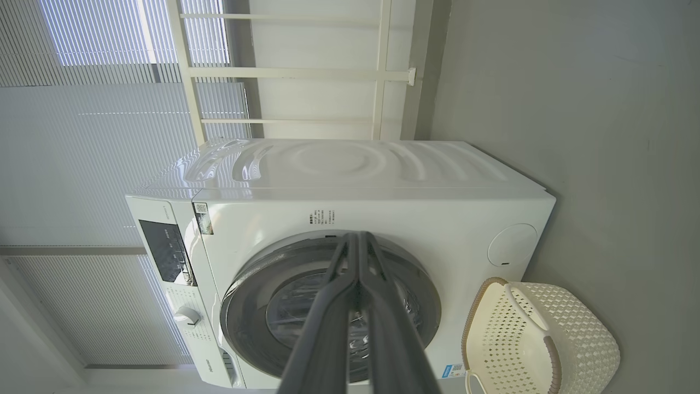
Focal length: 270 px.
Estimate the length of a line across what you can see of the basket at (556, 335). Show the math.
True size ≈ 28.5 cm
Edge pixels: (462, 335), (612, 335)
Size in pixels = 612 − 462 = 150 px
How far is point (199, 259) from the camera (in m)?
0.505
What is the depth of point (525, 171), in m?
0.603
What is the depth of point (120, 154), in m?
1.163
